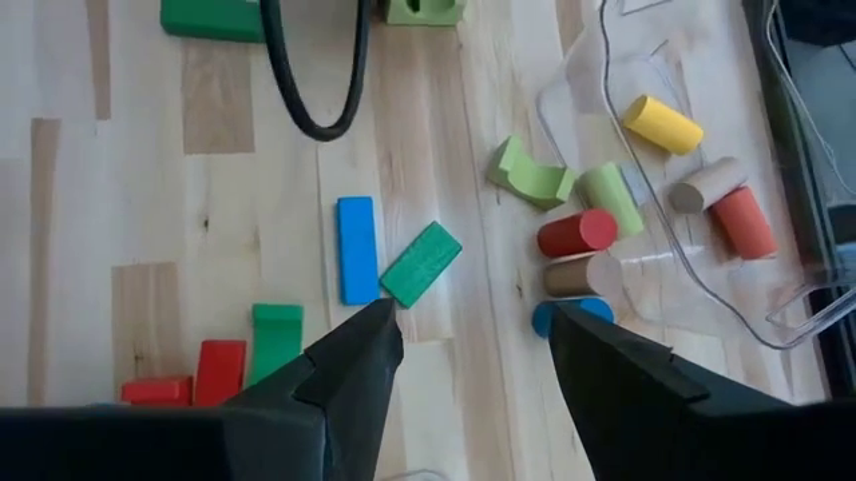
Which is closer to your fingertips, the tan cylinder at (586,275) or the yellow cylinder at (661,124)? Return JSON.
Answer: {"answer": "tan cylinder"}
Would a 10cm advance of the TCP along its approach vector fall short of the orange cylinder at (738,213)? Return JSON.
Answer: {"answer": true}
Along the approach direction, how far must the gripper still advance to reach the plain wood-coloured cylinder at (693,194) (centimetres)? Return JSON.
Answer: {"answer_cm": 26.0}
